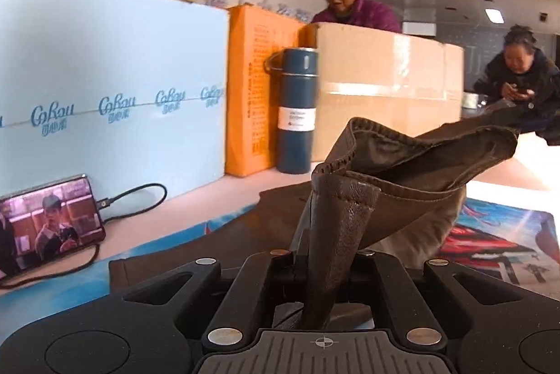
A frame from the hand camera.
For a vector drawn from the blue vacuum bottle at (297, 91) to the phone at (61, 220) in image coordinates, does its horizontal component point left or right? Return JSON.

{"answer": "left"}

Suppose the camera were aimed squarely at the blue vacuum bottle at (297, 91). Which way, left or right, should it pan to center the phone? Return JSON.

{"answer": "left"}

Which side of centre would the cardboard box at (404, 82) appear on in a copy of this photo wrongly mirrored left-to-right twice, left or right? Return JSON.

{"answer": "right"}

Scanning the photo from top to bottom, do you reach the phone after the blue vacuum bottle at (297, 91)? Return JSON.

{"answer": "yes"}

